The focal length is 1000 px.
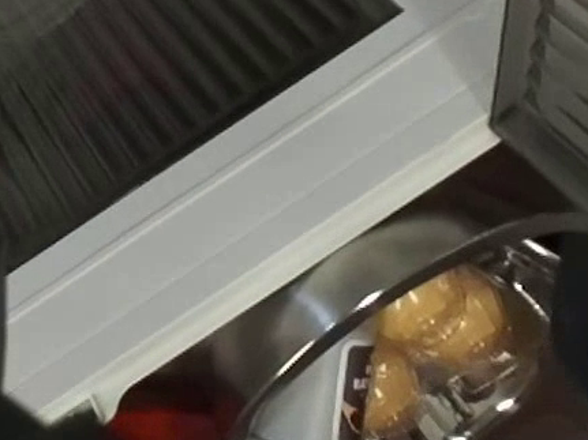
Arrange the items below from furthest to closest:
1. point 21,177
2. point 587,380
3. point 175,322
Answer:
point 21,177
point 175,322
point 587,380

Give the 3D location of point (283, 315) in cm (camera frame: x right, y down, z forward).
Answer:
(-0.5, 3.5, 37.7)

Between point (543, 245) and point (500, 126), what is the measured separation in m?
0.048

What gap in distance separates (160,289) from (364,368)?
8.3 centimetres

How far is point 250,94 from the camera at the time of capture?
409mm

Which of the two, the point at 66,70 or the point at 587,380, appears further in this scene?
the point at 66,70

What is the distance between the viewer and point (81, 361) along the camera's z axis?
365 mm

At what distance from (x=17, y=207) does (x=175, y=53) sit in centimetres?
9.6

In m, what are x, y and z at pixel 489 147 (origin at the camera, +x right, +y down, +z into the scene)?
(0.068, -0.027, 0.381)

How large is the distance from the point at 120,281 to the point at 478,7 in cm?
17.1

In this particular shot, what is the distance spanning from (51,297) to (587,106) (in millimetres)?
199

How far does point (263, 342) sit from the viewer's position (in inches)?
15.02

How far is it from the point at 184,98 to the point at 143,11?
0.060m

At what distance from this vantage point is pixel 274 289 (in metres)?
0.373

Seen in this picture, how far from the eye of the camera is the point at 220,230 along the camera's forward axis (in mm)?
377

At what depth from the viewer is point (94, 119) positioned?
1.390 feet

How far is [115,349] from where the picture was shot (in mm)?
364

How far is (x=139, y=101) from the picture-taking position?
0.421m

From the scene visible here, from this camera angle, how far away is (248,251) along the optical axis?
370 mm

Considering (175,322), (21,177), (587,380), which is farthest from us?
(21,177)

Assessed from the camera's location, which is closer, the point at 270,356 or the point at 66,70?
the point at 270,356

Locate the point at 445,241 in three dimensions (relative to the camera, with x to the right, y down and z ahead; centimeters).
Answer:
(5.2, 0.7, 37.4)
